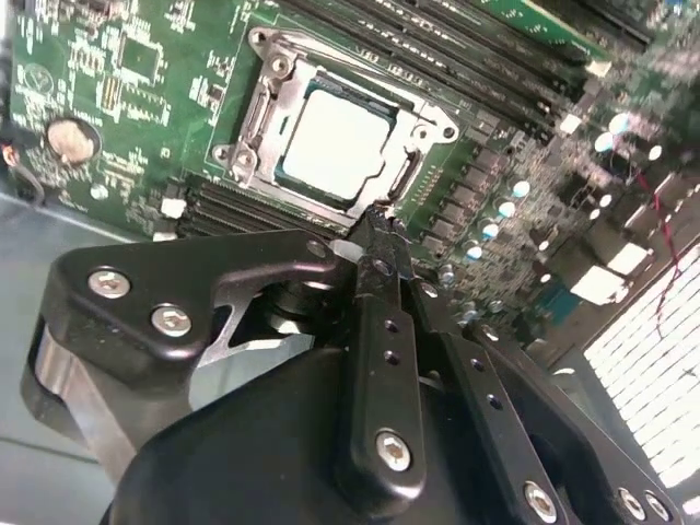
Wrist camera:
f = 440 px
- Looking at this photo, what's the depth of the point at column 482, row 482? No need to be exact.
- Maybe 7 cm.
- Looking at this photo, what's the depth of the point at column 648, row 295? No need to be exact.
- Maybe 21 cm.
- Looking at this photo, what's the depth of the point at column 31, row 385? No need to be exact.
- Maybe 8 cm.
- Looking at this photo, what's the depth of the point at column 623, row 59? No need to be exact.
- Maybe 19 cm.
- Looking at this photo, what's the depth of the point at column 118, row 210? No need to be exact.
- Maybe 23 cm.
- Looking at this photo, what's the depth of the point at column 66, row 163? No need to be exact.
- Maybe 21 cm.
